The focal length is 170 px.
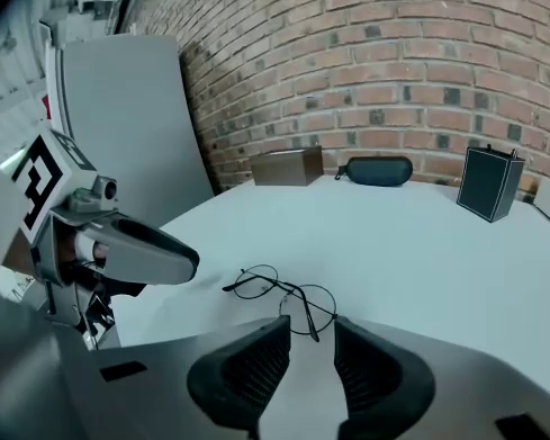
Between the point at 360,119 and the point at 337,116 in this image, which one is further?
the point at 337,116

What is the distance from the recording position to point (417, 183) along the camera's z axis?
342 millimetres

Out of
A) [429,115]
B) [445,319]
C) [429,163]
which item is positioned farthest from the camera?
[429,163]

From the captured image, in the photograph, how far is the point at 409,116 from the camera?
0.310m

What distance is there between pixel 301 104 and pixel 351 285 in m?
0.531

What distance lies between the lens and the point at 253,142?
662mm

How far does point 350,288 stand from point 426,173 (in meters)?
0.424

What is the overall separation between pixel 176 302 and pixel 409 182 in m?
0.550

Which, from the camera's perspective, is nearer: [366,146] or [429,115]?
[429,115]

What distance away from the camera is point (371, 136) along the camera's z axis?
0.397 meters

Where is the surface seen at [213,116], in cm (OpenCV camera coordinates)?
(-29.5, -47.2, 72.7)

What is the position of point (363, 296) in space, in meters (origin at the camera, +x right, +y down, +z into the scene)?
(0.087, 0.077, 0.144)

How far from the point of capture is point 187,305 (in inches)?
7.72

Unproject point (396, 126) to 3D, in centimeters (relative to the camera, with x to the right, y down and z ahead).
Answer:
(30.0, -25.2, 34.3)

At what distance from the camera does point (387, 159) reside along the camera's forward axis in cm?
33.3

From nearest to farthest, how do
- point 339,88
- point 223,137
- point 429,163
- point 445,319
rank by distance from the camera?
1. point 445,319
2. point 429,163
3. point 339,88
4. point 223,137

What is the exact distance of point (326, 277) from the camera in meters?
0.180

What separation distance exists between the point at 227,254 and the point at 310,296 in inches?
6.20

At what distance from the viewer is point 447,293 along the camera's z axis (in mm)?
108

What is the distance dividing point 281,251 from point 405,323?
0.585ft

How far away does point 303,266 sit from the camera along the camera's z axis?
0.680 feet

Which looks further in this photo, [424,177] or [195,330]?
[424,177]

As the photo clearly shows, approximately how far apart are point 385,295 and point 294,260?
0.121 m
